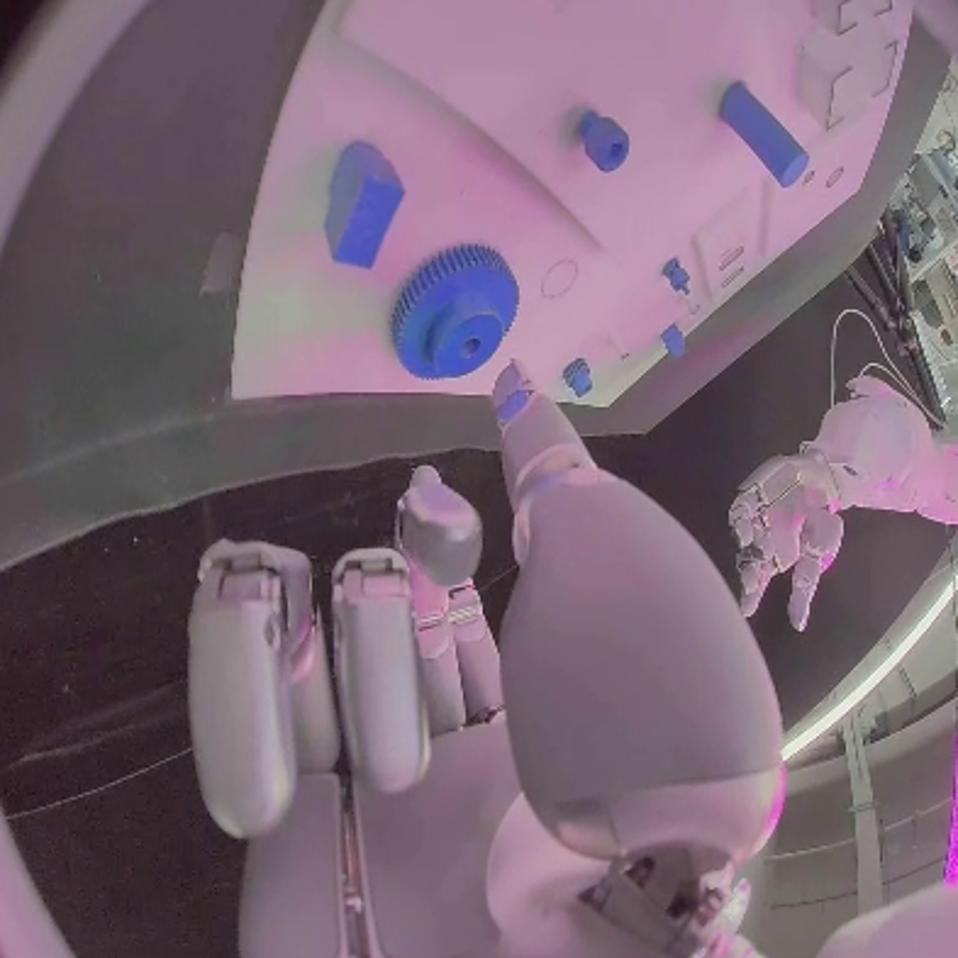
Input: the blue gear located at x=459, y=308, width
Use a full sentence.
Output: The estimated width of the blue gear located at x=459, y=308 is 2.3in.
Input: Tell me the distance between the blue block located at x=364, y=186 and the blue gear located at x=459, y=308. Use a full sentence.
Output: The straight-line distance between the blue block located at x=364, y=186 and the blue gear located at x=459, y=308 is 2.7in.
